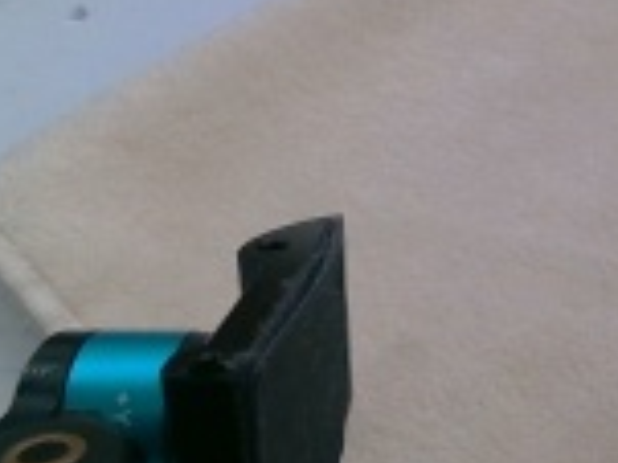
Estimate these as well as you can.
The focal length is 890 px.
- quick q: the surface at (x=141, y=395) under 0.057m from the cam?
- no
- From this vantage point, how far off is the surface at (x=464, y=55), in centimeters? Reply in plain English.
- The distance between the lens and the surface at (x=464, y=55) is 27.2cm.
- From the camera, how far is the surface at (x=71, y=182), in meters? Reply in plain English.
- The z-distance from the camera to the surface at (x=71, y=182) is 0.248m.
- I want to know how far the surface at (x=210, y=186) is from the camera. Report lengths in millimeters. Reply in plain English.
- The z-distance from the camera to the surface at (x=210, y=186) is 252mm.
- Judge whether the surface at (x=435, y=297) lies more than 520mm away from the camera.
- no
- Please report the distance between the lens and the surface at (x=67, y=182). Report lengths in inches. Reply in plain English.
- From where the picture was taken, the surface at (x=67, y=182) is about 9.7in away.
